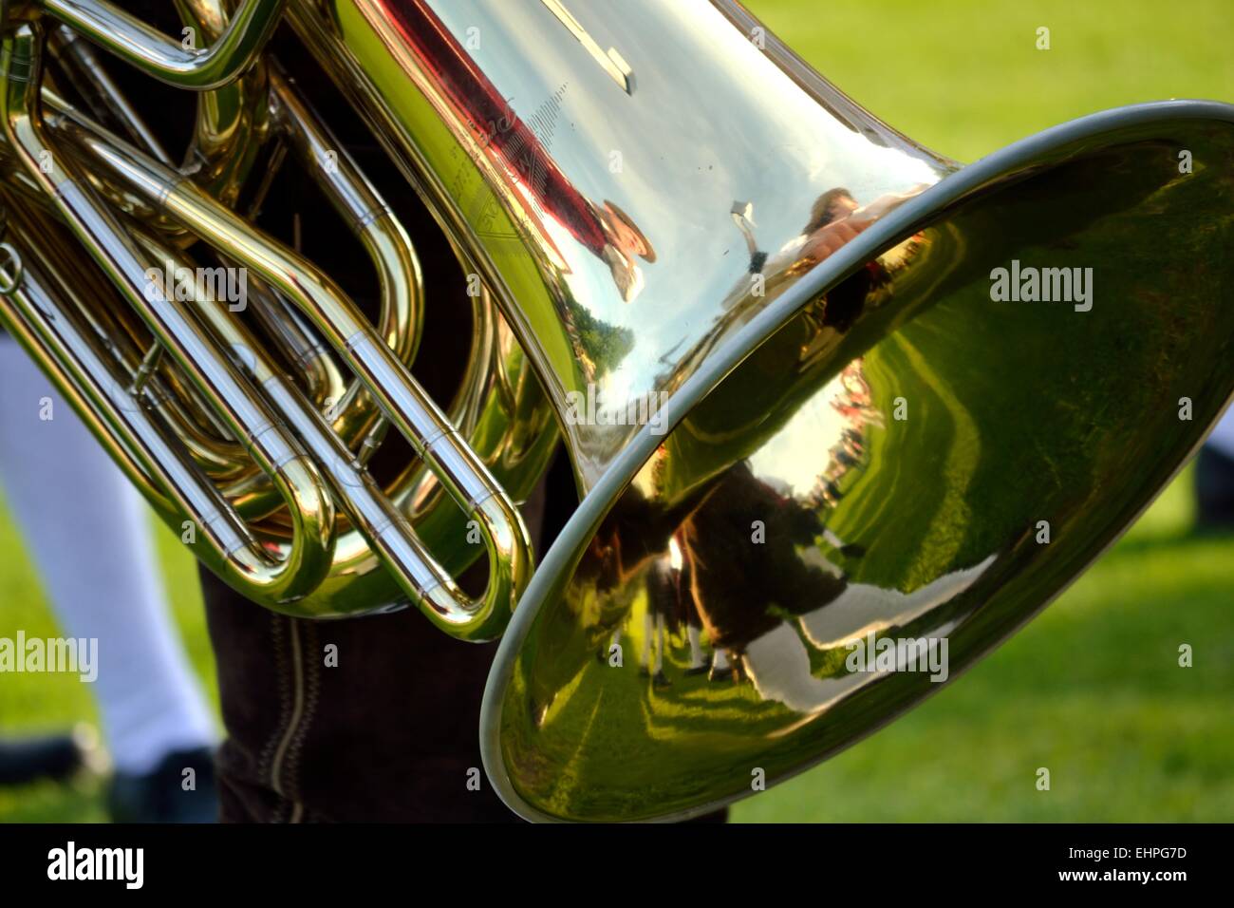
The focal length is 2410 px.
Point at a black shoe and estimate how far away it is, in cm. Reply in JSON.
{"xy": [168, 791], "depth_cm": 310.6}
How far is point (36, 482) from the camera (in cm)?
314.5
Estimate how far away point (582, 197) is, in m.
1.80
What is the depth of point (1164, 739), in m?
3.61
